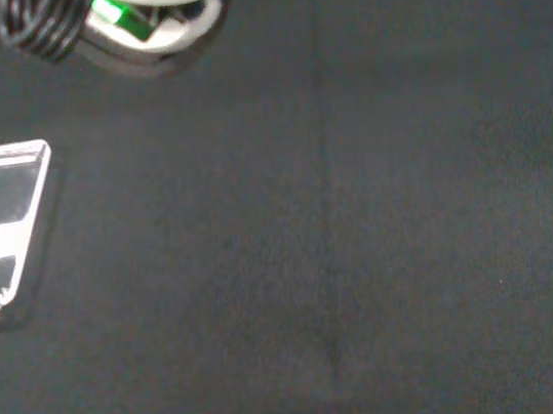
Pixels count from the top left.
Q: Point [449, 174] — depth? Use m.
A: About 0.289 m
Q: How far from the camera would you say point [429, 75] is? Use m.
A: About 0.328 m
Q: Estimate depth: point [68, 65]. Use m.
A: About 0.388 m
Q: Less than 0.2 m between the lens and point [157, 145]? (Y/N)
A: N
